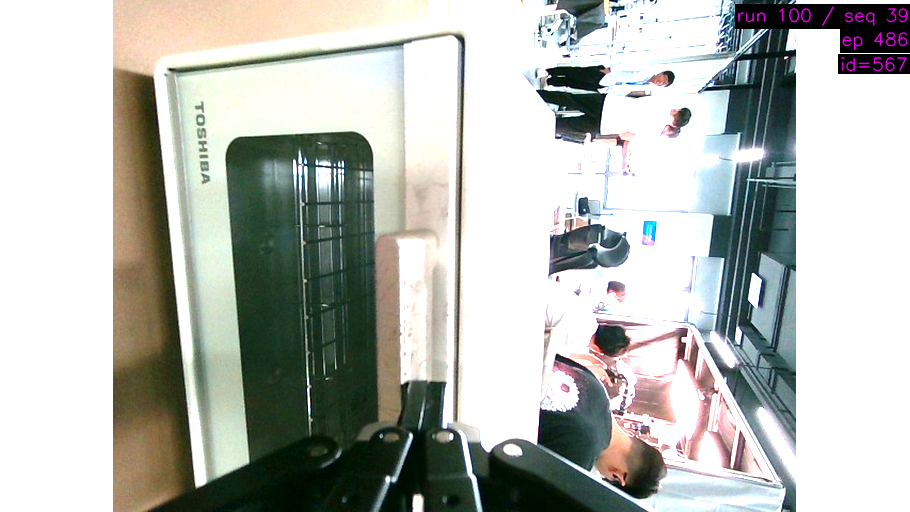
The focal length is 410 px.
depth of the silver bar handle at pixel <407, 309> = 155 millimeters.
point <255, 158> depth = 217 millimeters.
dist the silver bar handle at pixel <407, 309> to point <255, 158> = 130 millimeters.
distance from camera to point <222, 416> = 245 millimeters.
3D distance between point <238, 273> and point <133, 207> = 78 millimeters.
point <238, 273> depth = 226 millimeters.
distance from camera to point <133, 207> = 237 millimeters.
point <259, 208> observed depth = 225 millimeters.
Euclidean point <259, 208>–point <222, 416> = 129 millimeters.
